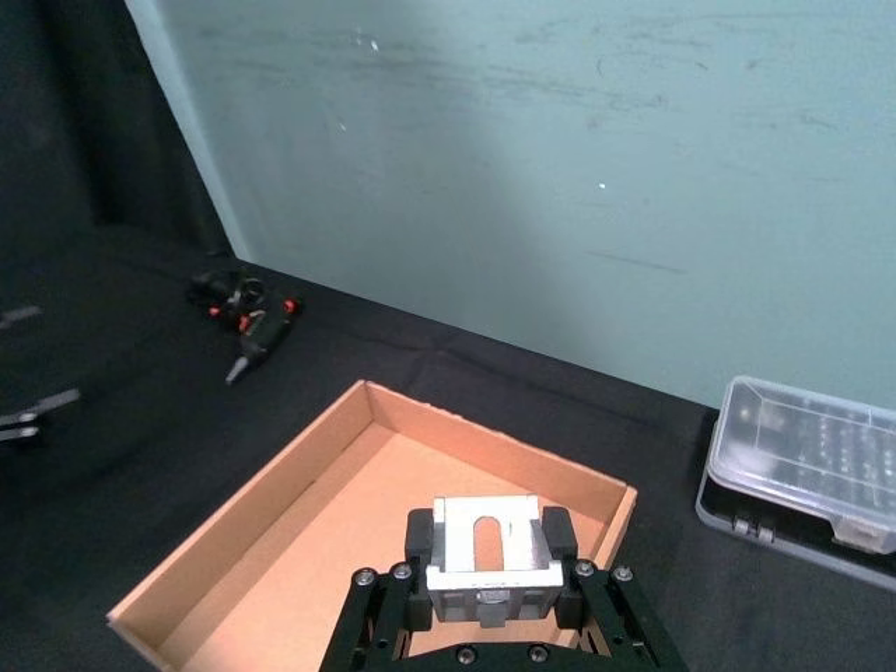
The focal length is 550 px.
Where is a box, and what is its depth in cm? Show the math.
Location: (249, 591)
Opposite edges: (121, 602), (545, 452)
Apparent size = sqrt((545 - 121)^2 + (602 - 452)^2) = 450 px
True size ≈ 24.1 cm
Distance from the camera = focal length * true size / apparent size = 550 * 24.1 / 450 = 29.5 cm
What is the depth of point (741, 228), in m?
0.58
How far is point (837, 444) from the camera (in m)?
0.31
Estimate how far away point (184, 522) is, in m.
0.36
